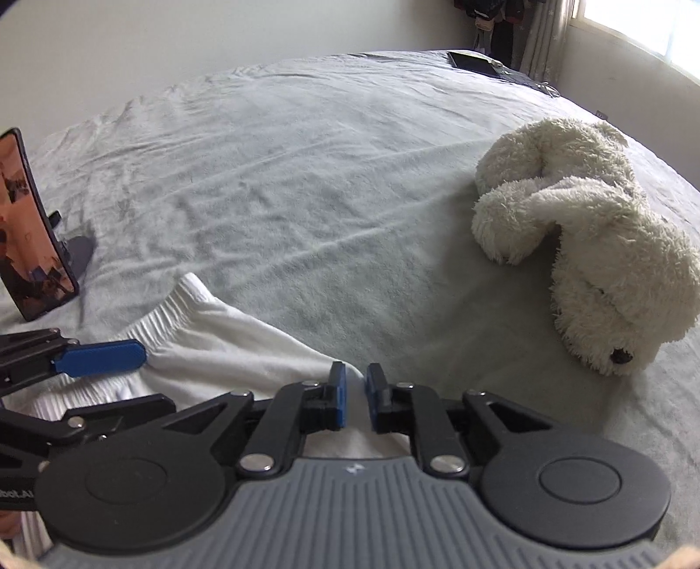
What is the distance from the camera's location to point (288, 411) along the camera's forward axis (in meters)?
0.079

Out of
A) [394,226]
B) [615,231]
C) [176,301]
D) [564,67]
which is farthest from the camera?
[564,67]

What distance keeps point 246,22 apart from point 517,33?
67.29 inches

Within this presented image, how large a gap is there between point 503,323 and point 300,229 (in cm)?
17.2

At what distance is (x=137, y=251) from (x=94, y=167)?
288mm

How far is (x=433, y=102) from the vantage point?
538 mm

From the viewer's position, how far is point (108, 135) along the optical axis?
0.436 meters

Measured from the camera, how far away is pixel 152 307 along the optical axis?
0.656ft

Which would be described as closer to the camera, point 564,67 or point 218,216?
point 218,216

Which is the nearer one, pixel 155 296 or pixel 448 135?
pixel 155 296

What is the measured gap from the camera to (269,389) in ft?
0.499

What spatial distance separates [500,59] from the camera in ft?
5.402

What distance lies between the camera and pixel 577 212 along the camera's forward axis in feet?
0.532

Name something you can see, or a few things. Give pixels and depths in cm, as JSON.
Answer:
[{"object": "plush dog", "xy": [591, 245], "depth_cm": 16.6}, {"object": "bed", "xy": [306, 175], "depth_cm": 31.2}, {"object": "white garment", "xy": [228, 350], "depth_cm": 16.4}]

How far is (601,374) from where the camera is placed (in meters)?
0.181

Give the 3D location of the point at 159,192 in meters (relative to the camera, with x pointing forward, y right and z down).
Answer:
(0.297, -0.208, -0.106)

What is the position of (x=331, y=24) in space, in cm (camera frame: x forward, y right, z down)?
(123.6, -10.3, -134.4)

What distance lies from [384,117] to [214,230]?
0.332 metres
